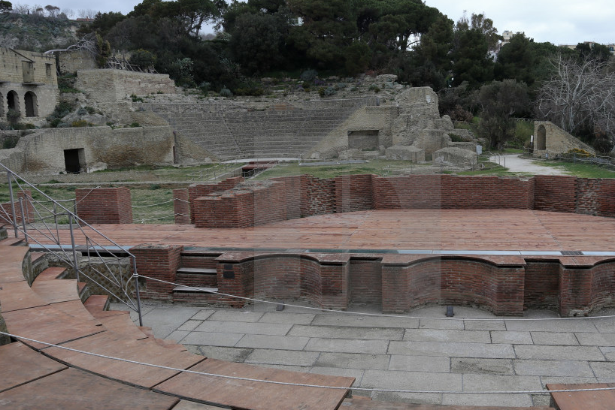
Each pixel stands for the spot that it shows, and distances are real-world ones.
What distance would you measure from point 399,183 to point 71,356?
8307mm

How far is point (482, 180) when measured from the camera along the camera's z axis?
10685 mm

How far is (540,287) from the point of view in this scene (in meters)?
6.69

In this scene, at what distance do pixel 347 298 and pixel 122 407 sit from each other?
438 cm

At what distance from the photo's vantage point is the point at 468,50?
4109cm

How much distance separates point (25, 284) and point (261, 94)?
3631cm

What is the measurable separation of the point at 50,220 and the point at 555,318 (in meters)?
11.0

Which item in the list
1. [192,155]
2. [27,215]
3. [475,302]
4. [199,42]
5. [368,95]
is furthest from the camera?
[199,42]

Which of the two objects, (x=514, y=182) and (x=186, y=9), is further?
(x=186, y=9)

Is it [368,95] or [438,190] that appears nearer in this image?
[438,190]

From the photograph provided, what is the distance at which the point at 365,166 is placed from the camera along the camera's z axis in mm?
24790

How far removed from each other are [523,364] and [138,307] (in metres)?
4.12

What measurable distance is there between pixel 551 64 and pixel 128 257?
4015cm

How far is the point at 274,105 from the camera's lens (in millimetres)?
35478

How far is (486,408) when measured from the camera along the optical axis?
10.1 ft

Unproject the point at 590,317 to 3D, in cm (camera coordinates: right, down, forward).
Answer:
(329, 131, 605)

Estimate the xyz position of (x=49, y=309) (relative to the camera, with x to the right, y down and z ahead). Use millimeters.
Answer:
(-2097, 852, 4575)

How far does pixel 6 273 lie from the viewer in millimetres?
5500

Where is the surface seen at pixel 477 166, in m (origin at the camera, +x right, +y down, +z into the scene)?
(7.30, -1.67, 22.89)

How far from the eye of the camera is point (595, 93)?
96.8 feet

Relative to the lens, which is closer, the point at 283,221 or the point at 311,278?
the point at 311,278

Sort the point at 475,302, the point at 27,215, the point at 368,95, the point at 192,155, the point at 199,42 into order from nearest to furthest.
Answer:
the point at 475,302 < the point at 27,215 < the point at 192,155 < the point at 368,95 < the point at 199,42

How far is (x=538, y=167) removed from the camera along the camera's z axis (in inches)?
879
